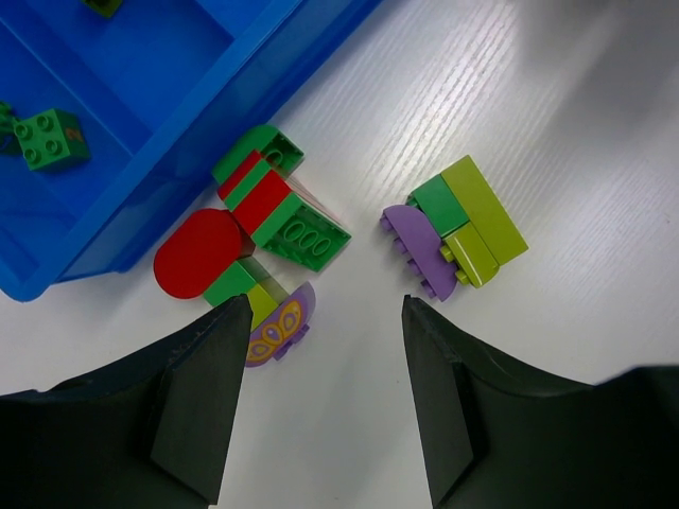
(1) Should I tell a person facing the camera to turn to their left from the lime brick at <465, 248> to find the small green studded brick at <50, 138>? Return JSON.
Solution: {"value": "no"}
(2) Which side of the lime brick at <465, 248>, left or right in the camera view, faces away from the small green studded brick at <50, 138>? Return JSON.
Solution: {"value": "right"}
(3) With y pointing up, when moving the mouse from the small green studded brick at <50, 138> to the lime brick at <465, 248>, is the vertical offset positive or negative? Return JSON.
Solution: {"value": "negative"}
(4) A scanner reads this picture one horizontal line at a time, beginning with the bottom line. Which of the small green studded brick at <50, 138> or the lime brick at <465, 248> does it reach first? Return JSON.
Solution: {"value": "the lime brick"}
